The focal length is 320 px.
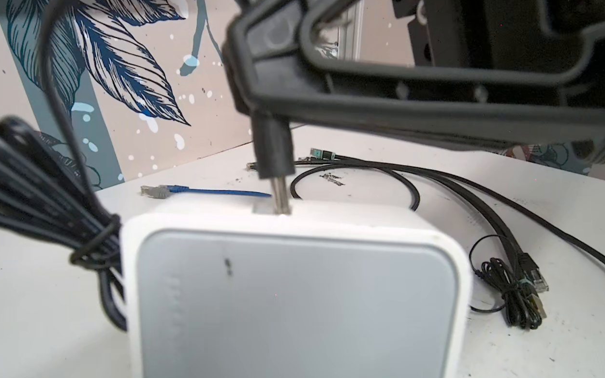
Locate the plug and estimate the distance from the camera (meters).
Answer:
(274, 151), 0.067 meters

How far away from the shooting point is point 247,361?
6.1cm

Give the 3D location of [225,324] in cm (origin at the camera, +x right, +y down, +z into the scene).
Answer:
(-1.5, 2.4, 5.9)

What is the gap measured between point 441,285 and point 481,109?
34 mm

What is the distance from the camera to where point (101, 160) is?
1.661ft

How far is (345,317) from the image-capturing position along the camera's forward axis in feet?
0.199

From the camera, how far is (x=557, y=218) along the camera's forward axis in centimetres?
42.3

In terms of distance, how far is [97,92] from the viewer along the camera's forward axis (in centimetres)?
48.6

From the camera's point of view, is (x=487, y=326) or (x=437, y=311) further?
(x=487, y=326)

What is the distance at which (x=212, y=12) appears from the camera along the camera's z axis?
588 mm

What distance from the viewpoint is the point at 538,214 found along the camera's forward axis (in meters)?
0.432

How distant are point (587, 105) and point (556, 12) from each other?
0.060ft

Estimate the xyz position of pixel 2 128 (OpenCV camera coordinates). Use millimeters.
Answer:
(-63, -12, 65)

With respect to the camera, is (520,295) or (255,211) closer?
(255,211)

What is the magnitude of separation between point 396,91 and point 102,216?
0.067 metres

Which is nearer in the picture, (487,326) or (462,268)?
(462,268)

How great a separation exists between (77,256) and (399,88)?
7.5 centimetres

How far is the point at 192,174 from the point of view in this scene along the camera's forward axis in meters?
0.525
